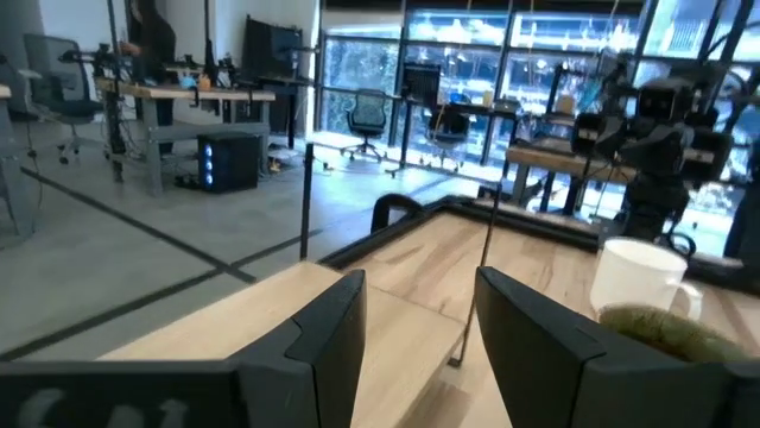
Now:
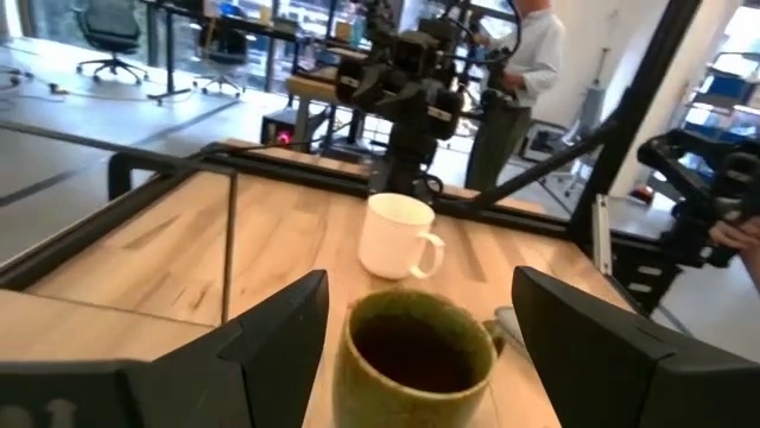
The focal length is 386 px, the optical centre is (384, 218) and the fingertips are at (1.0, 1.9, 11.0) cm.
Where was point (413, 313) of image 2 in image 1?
[667, 338]
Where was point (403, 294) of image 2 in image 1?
[657, 313]
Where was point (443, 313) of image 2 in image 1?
[704, 345]
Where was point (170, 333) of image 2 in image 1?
[427, 316]
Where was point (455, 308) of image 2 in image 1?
[721, 341]
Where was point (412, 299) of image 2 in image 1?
[667, 323]
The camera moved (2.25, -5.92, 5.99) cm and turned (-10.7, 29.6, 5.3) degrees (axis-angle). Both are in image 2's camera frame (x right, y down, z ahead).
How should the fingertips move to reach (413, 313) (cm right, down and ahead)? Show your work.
In image 1: (667, 338)
Lens distortion: small
With the camera's turn undone = (667, 338) rotated by (10.7, -29.6, -5.3) degrees = (429, 234)
Parallax in y = 234 - 313 = -79 px
Pixels from centre = 234 - 218 = 16 px
Depth = (focal length * move down - pixels from centre * move ahead) / parallax = (386 * (-5.92) - 16 * 5.99) / (-79) = (-2285.12 - 95.84) / (-79) = -2380.96 / (-79) = 30.1 cm
Right of the camera = (x - centre x) * depth / focal length = (413 - 384) * 30.1 / 386 = 2.3 cm
Down from the camera = (y - centre y) * depth / focal length = (313 - 218) * 30.1 / 386 = 7.4 cm
Offset = (right, down, depth) - fingertips = (2.3, 7.4, 30.1) - (1.0, 1.9, 11.0) = (1.3, 5.5, 19.1) cm
Between the fingers? no
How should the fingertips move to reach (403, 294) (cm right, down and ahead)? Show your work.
In image 1: (657, 313)
Lens distortion: small
With the camera's turn undone = (657, 313) rotated by (10.7, -29.6, -5.3) degrees = (422, 215)
Parallax in y = 215 - 294 = -79 px
Pixels from centre = 215 - 218 = -3 px
Depth = (focal length * move down - pixels from centre * move ahead) / parallax = (386 * (-5.92) - (-3) * 5.99) / (-79) = (-2285.12 - (-17.97)) / (-79) = -2267.15 / (-79) = 28.7 cm
Right of the camera = (x - centre x) * depth / focal length = (403 - 384) * 28.7 / 386 = 1.4 cm
Down from the camera = (y - centre y) * depth / focal length = (294 - 218) * 28.7 / 386 = 5.7 cm
Offset = (right, down, depth) - fingertips = (1.4, 5.7, 28.7) - (1.0, 1.9, 11.0) = (0.4, 3.8, 17.7) cm
Between the fingers? no
